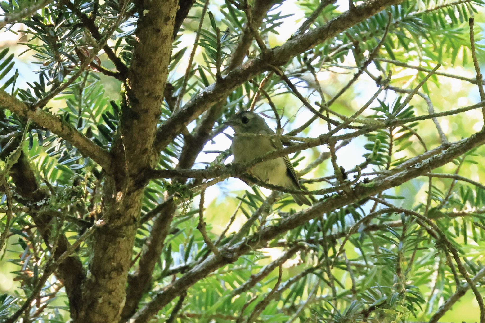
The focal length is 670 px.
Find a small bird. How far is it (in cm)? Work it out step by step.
Location: (261, 148)
Endpoints: (233, 116), (307, 205)
Size in the image = √((307 − 233)² + (205 − 116)²) = 116 px
Actual size ≈ 10.3 cm
Depth = focal length × actual size ÷ size in the image = 670 × 10.3 ÷ 116 = 59.5 cm
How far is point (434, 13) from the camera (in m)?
0.47
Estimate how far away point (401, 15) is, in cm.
46.1
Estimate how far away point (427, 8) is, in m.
0.47
